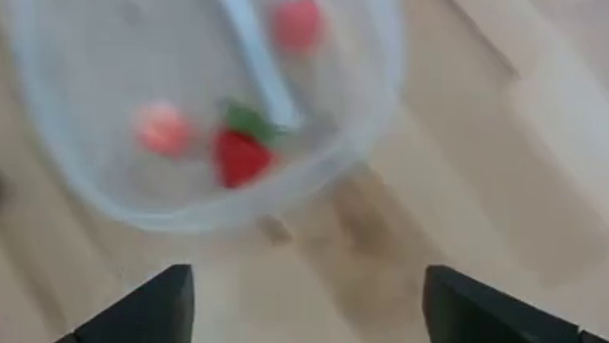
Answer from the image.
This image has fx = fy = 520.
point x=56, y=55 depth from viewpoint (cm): 29
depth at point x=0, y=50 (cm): 29
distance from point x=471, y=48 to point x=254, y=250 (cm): 16
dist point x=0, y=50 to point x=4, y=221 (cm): 10
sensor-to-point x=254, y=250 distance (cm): 27
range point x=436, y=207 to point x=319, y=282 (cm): 7
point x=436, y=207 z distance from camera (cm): 27
